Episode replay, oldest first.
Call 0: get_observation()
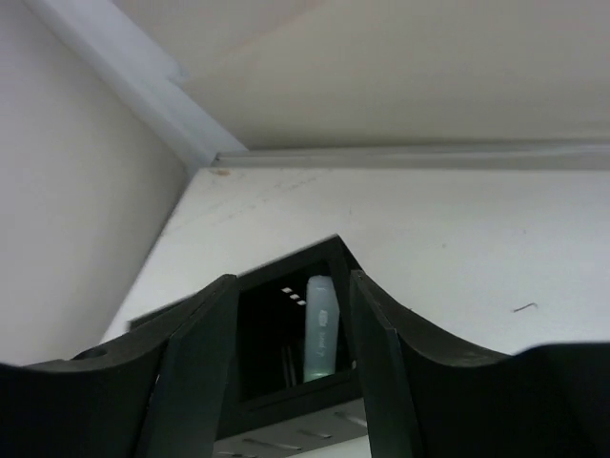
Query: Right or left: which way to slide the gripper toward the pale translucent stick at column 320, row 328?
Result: Confirmed: right.
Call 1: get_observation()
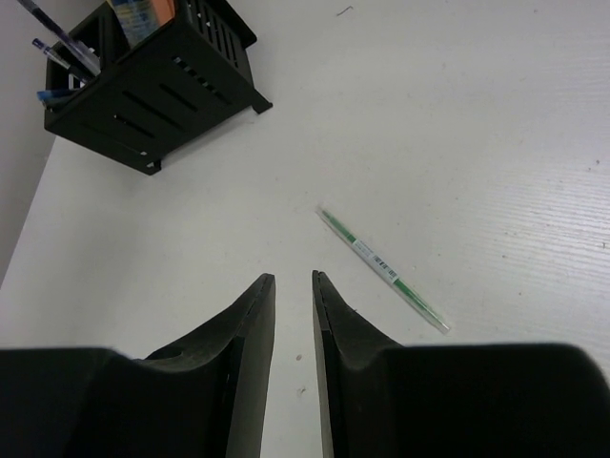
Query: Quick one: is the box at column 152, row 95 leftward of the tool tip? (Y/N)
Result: Y.
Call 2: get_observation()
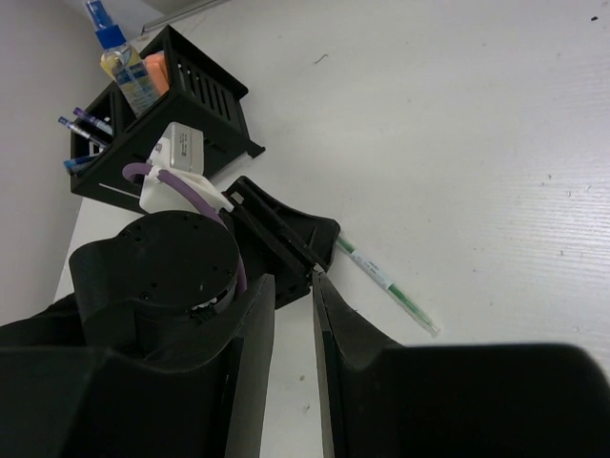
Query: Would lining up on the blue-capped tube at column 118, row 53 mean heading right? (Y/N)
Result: N.
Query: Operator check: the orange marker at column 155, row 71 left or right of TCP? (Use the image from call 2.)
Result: Left, no doubt.
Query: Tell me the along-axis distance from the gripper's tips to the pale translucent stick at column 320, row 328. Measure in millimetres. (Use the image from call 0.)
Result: Roughly 33 mm.
